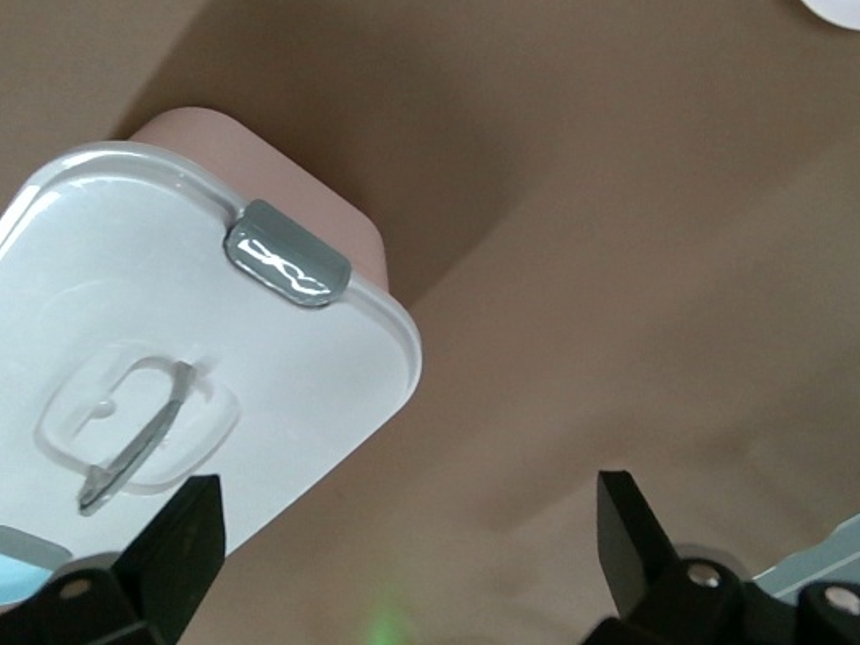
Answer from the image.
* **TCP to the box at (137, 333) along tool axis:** 189 mm
